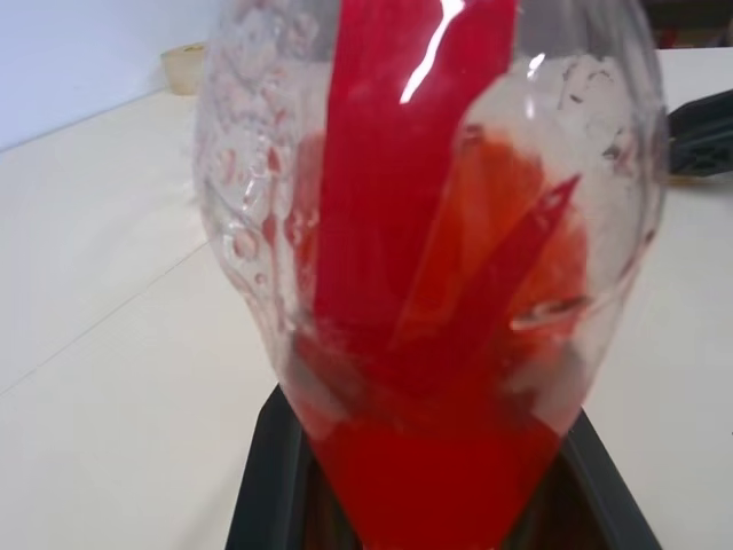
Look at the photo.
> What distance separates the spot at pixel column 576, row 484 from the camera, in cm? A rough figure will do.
About 6 centimetres from the camera.
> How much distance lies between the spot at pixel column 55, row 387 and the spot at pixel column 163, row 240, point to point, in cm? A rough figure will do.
About 13 centimetres apart.
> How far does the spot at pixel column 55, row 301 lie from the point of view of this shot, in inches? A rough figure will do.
It's roughly 11 inches from the lens.
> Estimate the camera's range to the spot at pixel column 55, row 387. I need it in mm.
The depth is 220 millimetres.
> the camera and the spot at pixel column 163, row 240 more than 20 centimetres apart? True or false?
true
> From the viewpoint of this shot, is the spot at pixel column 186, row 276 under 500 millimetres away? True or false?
true
